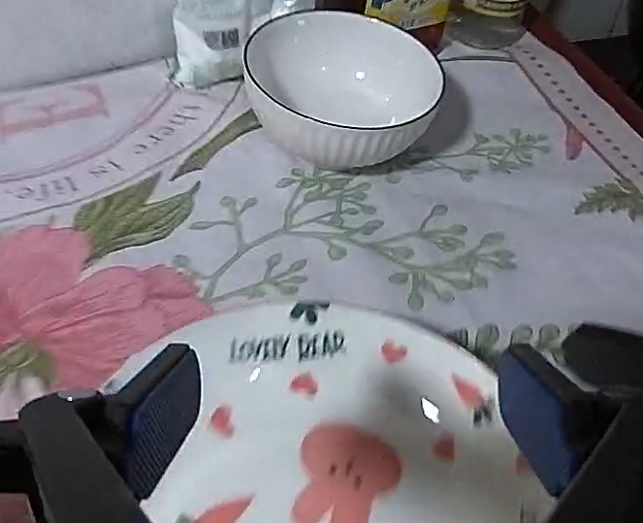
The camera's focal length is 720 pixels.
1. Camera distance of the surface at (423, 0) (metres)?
0.479 metres.
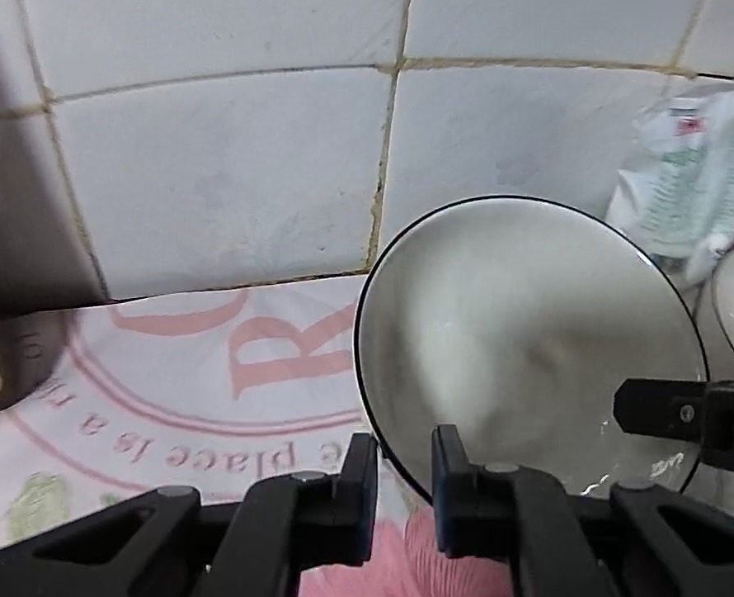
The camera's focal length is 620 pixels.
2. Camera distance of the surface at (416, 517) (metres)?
0.259 metres.
